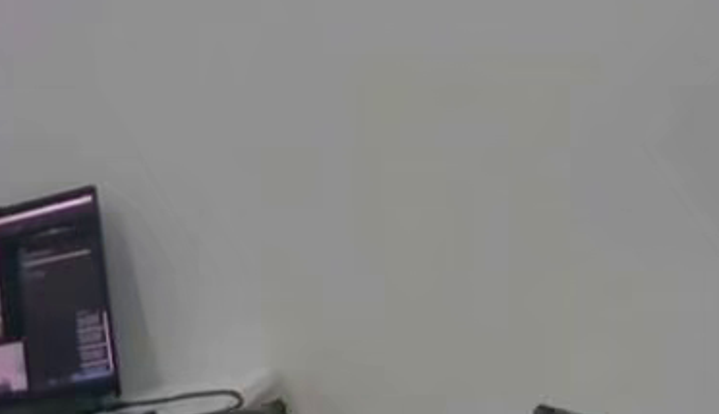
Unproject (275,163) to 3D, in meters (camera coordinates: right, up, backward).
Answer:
(-0.098, 0.050, -0.764)

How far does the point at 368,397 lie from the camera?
2.403 feet

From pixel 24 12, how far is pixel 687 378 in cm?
90.4

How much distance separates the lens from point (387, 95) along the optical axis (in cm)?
73.9

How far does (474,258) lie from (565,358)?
151mm

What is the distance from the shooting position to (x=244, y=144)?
772 mm

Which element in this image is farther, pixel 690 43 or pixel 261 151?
pixel 261 151

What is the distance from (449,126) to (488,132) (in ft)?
0.143

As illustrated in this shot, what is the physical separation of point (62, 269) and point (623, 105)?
669mm

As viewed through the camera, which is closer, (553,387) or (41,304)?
(553,387)

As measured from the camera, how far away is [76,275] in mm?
765

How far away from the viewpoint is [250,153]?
770 mm

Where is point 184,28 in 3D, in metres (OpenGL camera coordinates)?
(-0.208, 0.212, -0.792)

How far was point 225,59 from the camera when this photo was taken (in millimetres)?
780

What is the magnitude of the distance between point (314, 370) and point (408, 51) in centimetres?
38.4

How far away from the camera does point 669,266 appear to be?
67.1 cm

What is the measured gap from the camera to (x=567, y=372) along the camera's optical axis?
0.690 metres

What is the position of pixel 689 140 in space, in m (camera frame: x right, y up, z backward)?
(0.351, 0.071, -0.670)

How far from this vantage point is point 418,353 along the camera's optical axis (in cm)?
72.2

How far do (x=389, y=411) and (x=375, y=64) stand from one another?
0.398m

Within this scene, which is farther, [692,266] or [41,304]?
[41,304]
